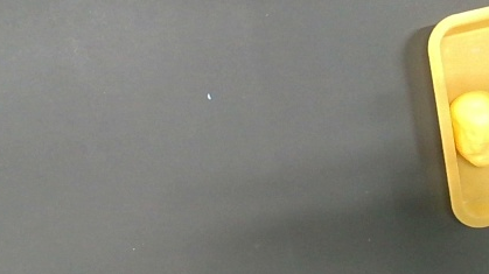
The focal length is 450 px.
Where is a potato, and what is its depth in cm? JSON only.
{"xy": [481, 127], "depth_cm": 51.4}
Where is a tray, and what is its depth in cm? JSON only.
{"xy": [472, 210], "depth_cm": 55.3}
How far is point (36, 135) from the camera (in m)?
0.555
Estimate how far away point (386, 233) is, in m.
0.570
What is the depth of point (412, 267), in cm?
57.4
